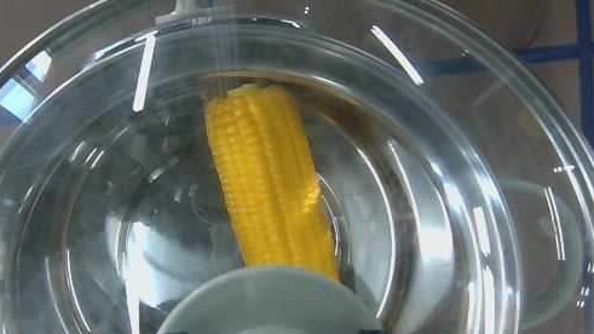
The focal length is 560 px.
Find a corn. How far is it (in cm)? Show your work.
Location: (258, 142)
Edge pixels: (226, 200), (316, 175)
Size in pixels = √((316 - 226)² + (200 - 175)²) = 93 px
Real size ≈ 4.6 cm
Distance from the camera = focal length × real size / size in pixels = 560 × 4.6 / 93 = 27.7 cm
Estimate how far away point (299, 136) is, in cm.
27.2
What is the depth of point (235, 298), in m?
0.149
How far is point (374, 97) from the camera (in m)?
0.216
